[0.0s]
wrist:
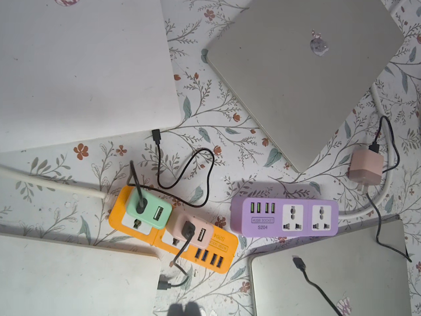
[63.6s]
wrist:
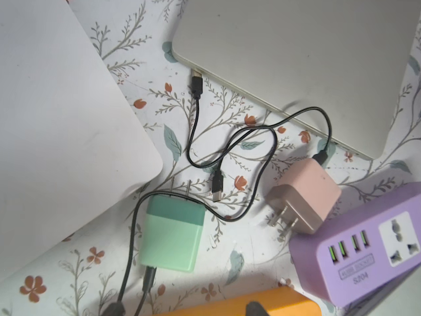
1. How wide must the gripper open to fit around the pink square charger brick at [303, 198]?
0.048 m
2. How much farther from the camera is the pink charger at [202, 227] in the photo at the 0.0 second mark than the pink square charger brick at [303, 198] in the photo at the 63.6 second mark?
0.047 m
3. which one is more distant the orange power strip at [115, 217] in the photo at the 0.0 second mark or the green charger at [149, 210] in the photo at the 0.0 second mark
the orange power strip
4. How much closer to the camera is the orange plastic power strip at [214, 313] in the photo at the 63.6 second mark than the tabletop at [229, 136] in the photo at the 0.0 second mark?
0.144 m
